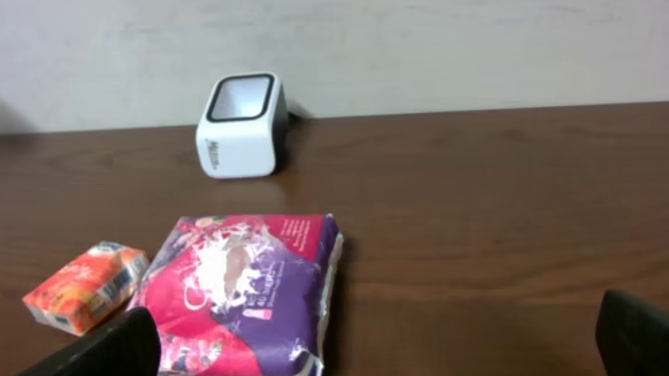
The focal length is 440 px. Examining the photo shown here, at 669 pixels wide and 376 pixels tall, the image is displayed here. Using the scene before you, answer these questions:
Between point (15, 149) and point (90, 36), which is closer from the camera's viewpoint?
point (90, 36)

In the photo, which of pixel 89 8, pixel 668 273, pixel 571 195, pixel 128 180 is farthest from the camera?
pixel 89 8

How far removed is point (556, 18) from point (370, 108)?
10.02 inches

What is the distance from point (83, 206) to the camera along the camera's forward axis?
50.6 centimetres

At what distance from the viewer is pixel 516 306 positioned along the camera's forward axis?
29.6 cm

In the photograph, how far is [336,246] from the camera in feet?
1.062

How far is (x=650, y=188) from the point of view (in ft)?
1.250

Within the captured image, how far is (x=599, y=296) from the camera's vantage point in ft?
0.955

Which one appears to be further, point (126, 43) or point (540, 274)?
point (126, 43)

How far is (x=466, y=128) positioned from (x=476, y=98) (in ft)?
0.185

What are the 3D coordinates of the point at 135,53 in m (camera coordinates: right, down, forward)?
(-0.276, -0.188, 0.621)

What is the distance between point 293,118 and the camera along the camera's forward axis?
628 mm

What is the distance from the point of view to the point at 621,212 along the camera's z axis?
359 millimetres

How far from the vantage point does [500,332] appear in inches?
11.07

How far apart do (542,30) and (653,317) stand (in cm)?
51.2

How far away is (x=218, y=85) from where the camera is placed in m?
0.533

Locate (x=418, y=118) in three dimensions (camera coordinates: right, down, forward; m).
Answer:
(0.113, -0.093, 0.575)

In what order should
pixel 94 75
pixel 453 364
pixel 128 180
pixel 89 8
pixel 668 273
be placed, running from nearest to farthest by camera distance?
pixel 453 364
pixel 668 273
pixel 128 180
pixel 89 8
pixel 94 75

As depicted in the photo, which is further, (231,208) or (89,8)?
(89,8)

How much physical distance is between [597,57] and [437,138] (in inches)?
8.68

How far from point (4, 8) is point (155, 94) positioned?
22.0 cm

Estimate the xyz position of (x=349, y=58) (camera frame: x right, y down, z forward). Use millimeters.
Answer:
(21, -169, 565)

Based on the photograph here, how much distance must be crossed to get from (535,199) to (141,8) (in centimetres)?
53.9
